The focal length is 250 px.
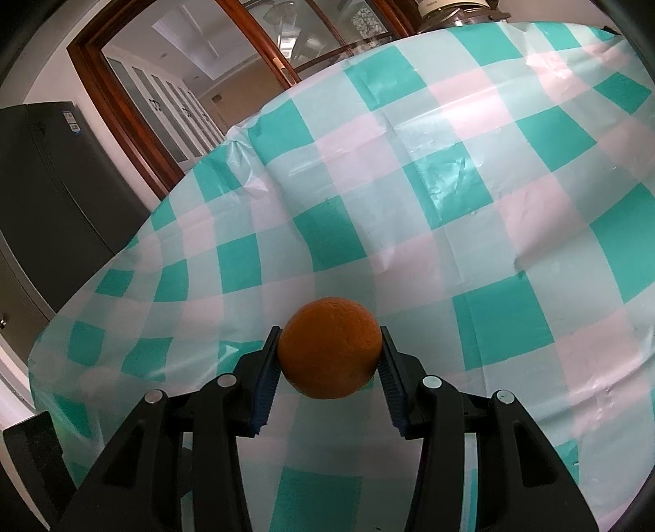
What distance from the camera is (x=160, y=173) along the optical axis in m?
0.918

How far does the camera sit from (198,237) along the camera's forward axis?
0.275 m

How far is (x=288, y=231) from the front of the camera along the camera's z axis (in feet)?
0.783

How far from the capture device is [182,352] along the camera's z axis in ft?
0.718

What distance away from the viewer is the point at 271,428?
0.488 feet

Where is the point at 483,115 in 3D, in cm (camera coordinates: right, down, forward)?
(12.4, -12.5, 14.5)

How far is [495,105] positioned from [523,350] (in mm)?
183

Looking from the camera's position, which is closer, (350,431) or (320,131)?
(350,431)

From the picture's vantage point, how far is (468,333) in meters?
0.129

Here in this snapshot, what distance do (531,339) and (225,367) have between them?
25.1cm

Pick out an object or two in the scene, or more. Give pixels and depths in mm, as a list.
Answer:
- orange [330,347]: 93 mm
- checked cloth [450,184]: 169 mm

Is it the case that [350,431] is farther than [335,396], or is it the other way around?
[350,431]

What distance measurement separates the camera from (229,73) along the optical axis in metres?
2.945

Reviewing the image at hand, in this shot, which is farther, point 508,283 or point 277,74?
point 277,74

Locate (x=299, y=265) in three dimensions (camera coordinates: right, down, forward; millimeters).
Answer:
(-27, -6, 235)

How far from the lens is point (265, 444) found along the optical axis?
140mm

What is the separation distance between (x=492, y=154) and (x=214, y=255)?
292 mm

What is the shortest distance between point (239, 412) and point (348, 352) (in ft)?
0.150
